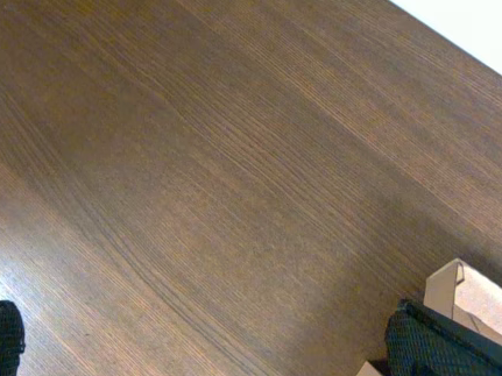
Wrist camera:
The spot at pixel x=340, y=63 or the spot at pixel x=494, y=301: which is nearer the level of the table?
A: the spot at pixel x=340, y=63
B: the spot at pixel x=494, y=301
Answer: A
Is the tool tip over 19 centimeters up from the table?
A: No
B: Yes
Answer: B
